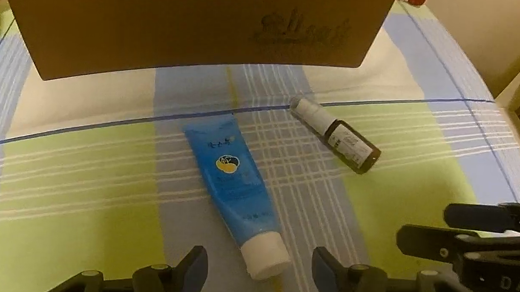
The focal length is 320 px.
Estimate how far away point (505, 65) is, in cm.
102.7
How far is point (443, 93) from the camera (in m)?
0.341
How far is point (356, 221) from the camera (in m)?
0.243
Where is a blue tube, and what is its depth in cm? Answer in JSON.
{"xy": [234, 181], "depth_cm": 22.8}
